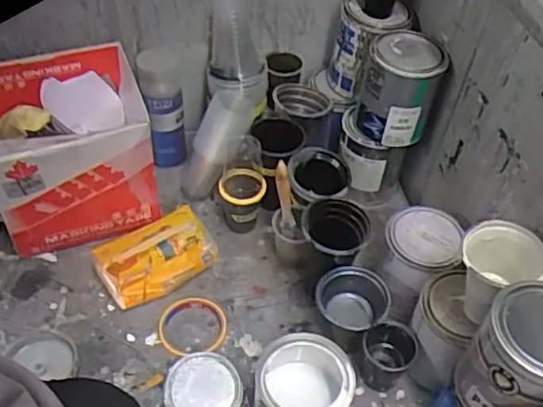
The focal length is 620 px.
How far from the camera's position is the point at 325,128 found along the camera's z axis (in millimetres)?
985

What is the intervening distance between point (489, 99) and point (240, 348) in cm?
46.9

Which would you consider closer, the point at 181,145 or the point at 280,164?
the point at 280,164

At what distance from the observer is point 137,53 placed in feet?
3.315

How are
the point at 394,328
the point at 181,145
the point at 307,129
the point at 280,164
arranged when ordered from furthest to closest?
the point at 181,145 → the point at 307,129 → the point at 280,164 → the point at 394,328

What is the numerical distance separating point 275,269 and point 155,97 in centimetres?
33.4

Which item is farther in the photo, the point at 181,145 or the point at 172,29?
the point at 181,145

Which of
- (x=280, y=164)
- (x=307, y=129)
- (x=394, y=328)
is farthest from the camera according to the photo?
(x=307, y=129)

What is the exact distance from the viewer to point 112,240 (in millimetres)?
944

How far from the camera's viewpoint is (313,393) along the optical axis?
0.755 m

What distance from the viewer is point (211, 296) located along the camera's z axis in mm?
907

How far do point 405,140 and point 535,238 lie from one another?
298 mm

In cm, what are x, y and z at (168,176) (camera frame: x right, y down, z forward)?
(-18.0, -4.7, 107.8)

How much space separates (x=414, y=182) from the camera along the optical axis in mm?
1006

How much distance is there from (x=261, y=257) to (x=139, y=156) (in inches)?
9.62

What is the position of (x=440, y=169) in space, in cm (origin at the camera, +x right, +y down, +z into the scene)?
(25.6, -5.1, 93.4)

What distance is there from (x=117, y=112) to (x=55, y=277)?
0.287m

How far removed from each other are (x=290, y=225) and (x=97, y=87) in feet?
1.306

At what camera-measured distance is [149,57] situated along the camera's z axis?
1007 millimetres

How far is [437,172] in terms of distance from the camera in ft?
3.104

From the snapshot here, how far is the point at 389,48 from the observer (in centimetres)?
90.8

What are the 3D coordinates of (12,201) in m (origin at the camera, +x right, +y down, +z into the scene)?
(-0.353, -0.002, 0.843)

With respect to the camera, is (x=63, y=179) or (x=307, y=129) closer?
(x=63, y=179)
